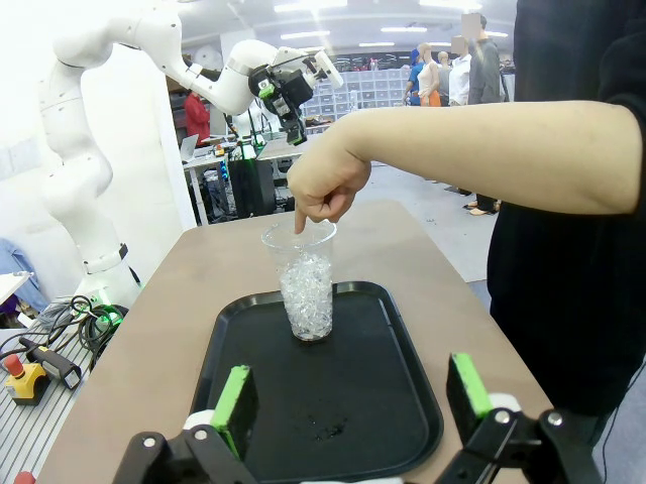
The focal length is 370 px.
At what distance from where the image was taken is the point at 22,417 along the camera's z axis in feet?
1.667

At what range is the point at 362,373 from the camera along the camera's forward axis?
40.1 cm

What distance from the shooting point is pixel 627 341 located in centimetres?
30.2

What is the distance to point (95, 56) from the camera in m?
0.605

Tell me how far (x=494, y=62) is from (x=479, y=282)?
1.805m

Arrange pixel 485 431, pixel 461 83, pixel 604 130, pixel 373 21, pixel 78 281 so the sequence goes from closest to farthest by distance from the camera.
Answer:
pixel 485 431, pixel 604 130, pixel 78 281, pixel 461 83, pixel 373 21

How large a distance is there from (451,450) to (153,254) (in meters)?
1.969

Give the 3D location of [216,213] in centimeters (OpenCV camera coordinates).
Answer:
(-105.1, -42.7, 376.9)

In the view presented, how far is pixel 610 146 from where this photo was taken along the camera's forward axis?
0.202m

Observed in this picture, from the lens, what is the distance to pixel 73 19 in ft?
1.688

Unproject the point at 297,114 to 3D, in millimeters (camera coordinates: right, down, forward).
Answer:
(-34, -247, 621)

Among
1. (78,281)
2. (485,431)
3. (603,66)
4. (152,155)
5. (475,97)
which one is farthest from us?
(475,97)

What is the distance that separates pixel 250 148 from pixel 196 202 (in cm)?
66.6

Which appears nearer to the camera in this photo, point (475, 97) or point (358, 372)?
point (358, 372)

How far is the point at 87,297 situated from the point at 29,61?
170.5 cm

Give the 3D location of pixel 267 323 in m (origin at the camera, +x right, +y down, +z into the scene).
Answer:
(-0.069, 0.100, 0.519)

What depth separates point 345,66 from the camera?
5565 millimetres

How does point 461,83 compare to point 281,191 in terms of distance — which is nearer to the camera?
point 461,83

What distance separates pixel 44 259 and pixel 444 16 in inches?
259.48

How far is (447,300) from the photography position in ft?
1.655

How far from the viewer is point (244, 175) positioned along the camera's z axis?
10.088ft

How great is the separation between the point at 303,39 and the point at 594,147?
609.2 centimetres

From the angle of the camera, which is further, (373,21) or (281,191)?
(373,21)
